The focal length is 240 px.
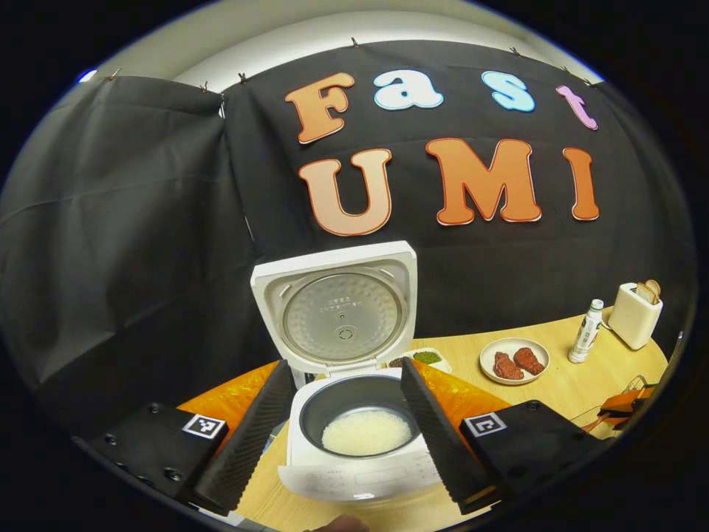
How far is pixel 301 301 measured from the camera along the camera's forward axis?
340mm

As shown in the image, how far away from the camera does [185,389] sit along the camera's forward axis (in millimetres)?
477

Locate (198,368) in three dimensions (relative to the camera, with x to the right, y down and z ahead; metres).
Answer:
(-0.484, 0.366, 0.554)

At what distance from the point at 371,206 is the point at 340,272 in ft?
1.570

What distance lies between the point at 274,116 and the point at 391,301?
3.140 ft

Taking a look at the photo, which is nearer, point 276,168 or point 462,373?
point 462,373

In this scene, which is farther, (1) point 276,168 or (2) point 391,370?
(1) point 276,168

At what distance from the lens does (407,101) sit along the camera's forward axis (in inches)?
22.87

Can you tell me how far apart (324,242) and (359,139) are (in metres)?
0.436

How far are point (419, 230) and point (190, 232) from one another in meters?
0.731

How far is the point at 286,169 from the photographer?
82.7 cm

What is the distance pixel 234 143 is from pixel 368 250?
3.183 ft

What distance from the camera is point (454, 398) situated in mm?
91

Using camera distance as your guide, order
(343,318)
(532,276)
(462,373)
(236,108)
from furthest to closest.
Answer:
1. (236,108)
2. (532,276)
3. (462,373)
4. (343,318)

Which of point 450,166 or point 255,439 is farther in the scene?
point 450,166

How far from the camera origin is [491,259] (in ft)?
2.044

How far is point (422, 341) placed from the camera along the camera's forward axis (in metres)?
0.706

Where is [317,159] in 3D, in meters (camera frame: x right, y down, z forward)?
(-0.126, -0.433, 0.762)

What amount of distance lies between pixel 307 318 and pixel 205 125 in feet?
3.476

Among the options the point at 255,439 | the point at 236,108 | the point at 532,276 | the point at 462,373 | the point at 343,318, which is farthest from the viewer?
the point at 236,108

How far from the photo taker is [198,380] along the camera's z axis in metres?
0.538

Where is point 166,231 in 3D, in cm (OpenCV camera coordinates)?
(-55.6, -11.9, 53.1)

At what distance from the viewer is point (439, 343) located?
2.202ft
